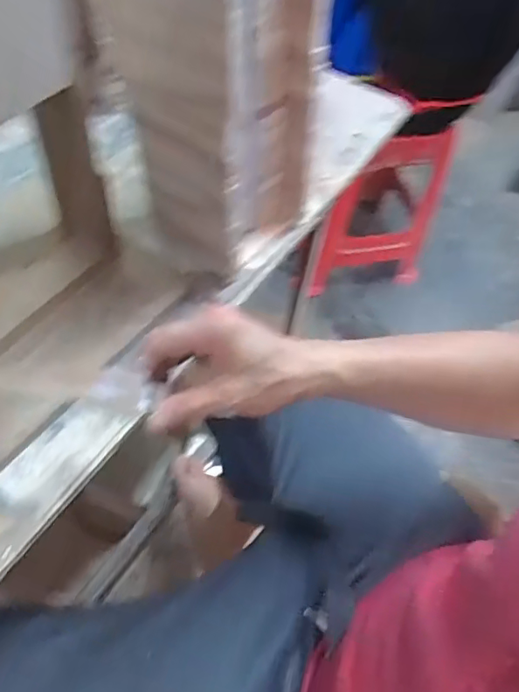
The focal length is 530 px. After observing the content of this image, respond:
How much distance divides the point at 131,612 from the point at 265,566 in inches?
5.27

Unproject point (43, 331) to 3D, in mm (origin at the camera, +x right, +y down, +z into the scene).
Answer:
(-249, -17, 597)

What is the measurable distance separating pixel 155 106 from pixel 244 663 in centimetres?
54.4

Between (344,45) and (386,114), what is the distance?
0.196m

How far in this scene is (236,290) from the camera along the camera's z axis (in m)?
0.678

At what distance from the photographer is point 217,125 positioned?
0.498 metres

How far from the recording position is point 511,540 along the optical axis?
0.931 ft

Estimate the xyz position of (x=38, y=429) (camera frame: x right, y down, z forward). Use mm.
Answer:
(-238, 89, 557)

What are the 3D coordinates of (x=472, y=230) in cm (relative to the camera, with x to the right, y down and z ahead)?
(63.2, -34.5, 163.4)

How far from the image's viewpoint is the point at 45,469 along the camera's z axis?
0.536 meters

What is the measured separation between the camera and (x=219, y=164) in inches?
21.14

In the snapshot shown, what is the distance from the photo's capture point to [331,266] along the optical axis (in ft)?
4.688

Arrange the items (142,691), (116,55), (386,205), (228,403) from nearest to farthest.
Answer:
(228,403), (142,691), (116,55), (386,205)

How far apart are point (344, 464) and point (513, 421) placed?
26.2 cm

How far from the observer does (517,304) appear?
62.94 inches

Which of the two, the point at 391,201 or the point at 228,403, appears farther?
the point at 391,201

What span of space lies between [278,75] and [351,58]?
550mm

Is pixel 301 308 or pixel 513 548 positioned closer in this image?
pixel 513 548

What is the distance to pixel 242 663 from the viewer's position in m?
0.473

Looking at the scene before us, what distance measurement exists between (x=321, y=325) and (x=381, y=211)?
347 mm

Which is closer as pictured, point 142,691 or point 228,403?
point 228,403

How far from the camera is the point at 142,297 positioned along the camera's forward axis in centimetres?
65.2

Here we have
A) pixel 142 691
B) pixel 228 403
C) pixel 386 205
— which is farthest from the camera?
pixel 386 205
